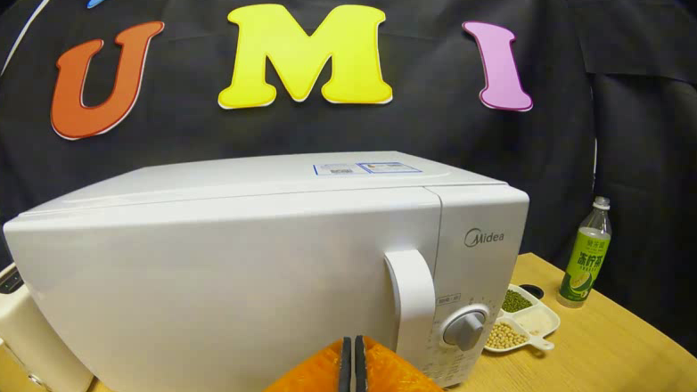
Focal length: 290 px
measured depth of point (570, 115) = 56.8 cm
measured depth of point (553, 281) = 41.5 cm
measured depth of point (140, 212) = 12.1 cm
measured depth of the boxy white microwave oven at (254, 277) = 13.5 cm
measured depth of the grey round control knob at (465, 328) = 16.3 cm
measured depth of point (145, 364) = 13.9 cm
